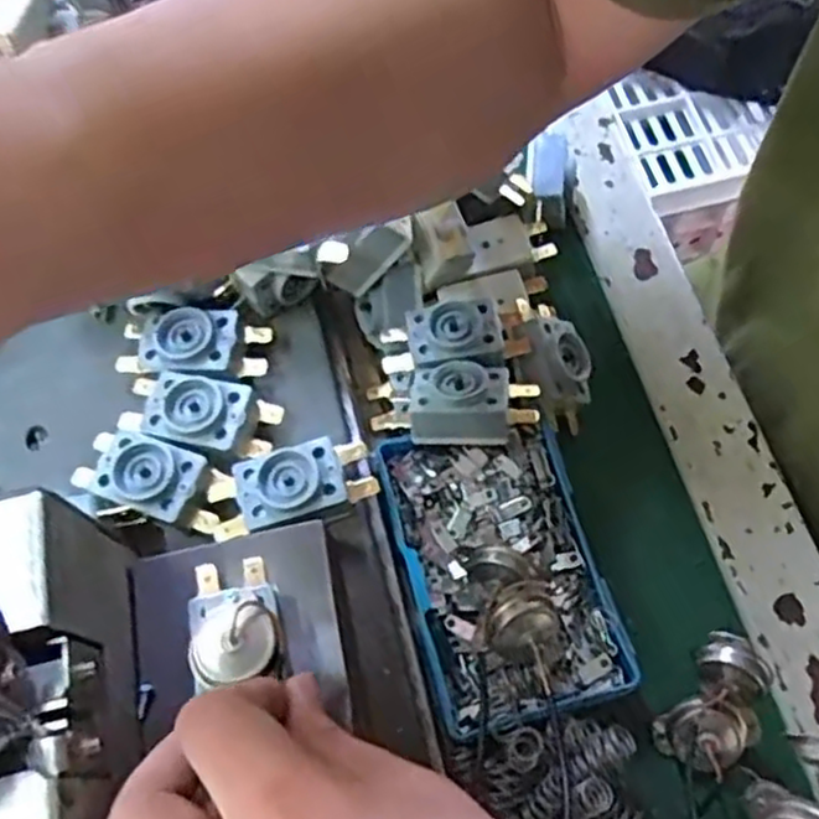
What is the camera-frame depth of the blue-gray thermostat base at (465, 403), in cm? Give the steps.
Edges: (371, 419), (538, 419)
True size across the line of sight: about 6.6 cm
Apparent size = 538 - 371 = 167 px
Focal length: about 840 px
Distance = focal length * true size / apparent size = 840 * 6.6 / 167 = 33.2 cm
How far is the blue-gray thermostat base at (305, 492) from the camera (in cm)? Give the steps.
Edges: (211, 533), (378, 485)
True size across the line of sight: about 6.4 cm
Apparent size = sqrt((378 - 211)^2 + (533 - 485)^2) = 174 px
Distance = focal length * true size / apparent size = 840 * 6.4 / 174 = 30.9 cm
